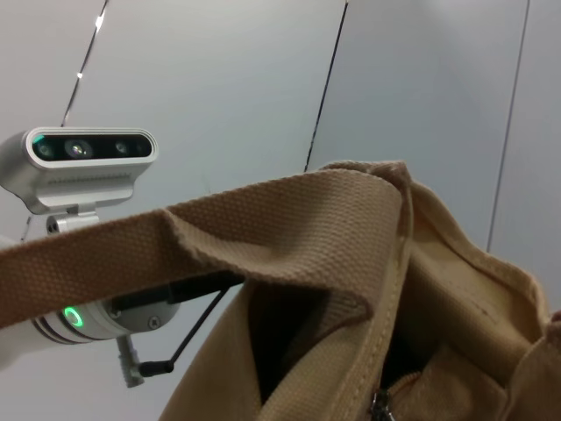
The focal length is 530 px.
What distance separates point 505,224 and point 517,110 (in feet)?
0.45

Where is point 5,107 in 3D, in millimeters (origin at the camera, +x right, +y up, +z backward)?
(-371, 138, -709)

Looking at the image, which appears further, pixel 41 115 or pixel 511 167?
pixel 41 115

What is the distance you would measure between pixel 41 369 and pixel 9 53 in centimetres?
42.5

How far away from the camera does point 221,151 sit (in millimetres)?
855

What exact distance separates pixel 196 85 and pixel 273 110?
137 millimetres

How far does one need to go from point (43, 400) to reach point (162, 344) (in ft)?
0.56

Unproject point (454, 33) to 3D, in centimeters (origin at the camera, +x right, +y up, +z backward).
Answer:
(23.3, 24.6, -74.2)

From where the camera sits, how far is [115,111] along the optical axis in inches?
30.60

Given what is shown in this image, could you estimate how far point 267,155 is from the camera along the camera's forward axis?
0.90 meters

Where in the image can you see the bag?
(289, 333)

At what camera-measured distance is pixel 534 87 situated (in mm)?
609

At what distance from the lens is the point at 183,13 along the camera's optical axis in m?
0.83

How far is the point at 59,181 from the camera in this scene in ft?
1.01

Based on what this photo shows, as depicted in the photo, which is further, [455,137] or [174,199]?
[174,199]

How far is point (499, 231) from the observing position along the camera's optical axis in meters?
0.59

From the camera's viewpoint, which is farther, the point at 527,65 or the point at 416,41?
the point at 416,41

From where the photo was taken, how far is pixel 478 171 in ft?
2.10
